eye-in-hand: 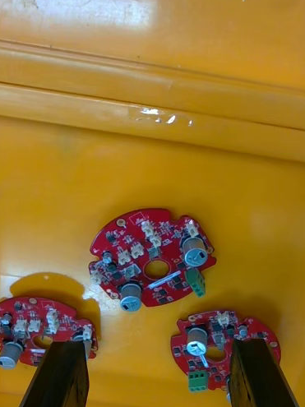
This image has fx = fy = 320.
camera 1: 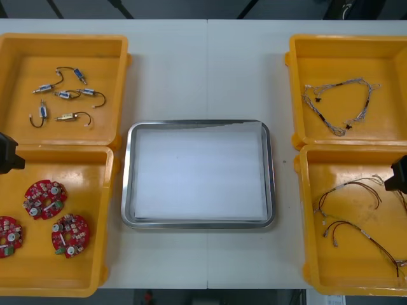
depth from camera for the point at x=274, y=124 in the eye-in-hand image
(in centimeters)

The point at x=274, y=124 in the eye-in-hand image sits about 15.2 centimetres away.

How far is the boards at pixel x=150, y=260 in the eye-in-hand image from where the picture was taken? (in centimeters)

24.3 centimetres.

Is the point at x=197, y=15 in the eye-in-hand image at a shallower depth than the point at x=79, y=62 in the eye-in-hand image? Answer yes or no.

no

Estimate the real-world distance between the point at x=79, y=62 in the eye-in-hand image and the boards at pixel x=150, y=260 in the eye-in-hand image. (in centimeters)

That's roughly 14.7 centimetres.

